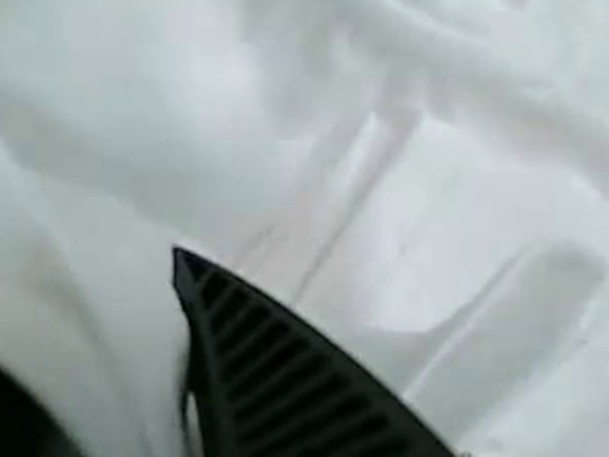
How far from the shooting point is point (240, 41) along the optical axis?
0.163 m

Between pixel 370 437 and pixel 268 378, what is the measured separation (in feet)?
0.052

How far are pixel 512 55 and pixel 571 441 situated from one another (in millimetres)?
82

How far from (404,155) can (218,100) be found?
0.122 ft

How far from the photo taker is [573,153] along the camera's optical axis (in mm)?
175

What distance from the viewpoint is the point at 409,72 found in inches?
6.53

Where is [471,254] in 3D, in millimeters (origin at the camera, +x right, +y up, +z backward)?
(34, -5, -195)

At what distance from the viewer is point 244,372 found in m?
0.117

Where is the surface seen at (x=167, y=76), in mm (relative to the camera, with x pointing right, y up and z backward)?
(-25, 28, -164)

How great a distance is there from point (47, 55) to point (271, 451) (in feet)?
0.296

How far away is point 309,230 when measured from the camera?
0.189 m

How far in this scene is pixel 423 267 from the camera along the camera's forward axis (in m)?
0.199

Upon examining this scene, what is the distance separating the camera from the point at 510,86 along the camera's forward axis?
0.168 m

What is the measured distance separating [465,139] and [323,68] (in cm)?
3.0

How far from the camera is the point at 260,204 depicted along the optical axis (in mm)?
186

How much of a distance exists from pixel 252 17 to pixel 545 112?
5.6 centimetres

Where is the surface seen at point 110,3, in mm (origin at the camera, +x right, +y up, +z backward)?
(-34, 40, -158)

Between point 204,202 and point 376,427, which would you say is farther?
point 204,202

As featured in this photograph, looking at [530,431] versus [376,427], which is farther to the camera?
[530,431]

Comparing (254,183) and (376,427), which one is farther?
(254,183)

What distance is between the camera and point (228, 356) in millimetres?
120
